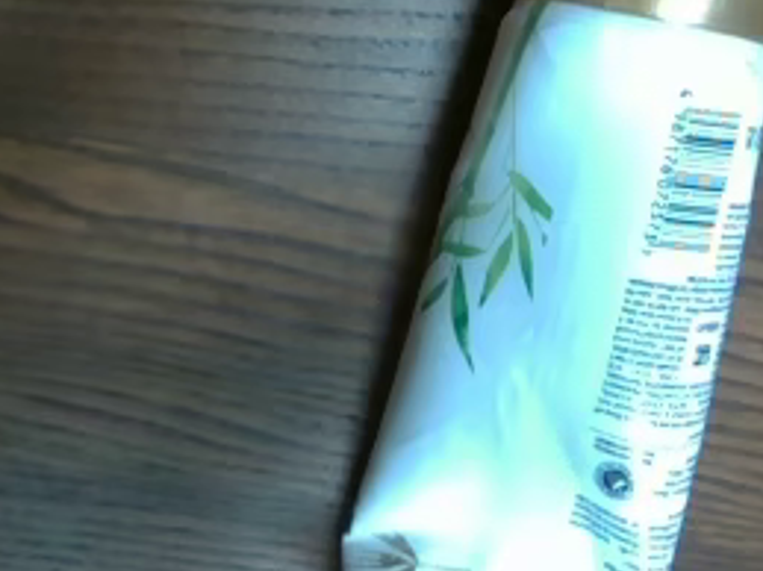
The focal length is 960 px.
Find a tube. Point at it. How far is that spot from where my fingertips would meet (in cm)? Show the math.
Where the fingertips would meet: pixel (364, 529), depth ≈ 9.5 cm
Tube: pixel (517, 531), depth ≈ 19.2 cm
Ahead = object depth - fingertip depth = 19.2 - 9.5 = 9.7 cm
Right of the fingertips ≈ 3.0 cm
Down from the fingertips ≈ 3.5 cm
Total distance = √(ahead² + right² + down²) = √(9.7² + 3.0² + 3.5²) = 10.7 cm
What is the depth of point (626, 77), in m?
0.168
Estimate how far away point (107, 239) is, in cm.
20.6
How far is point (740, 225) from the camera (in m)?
0.176
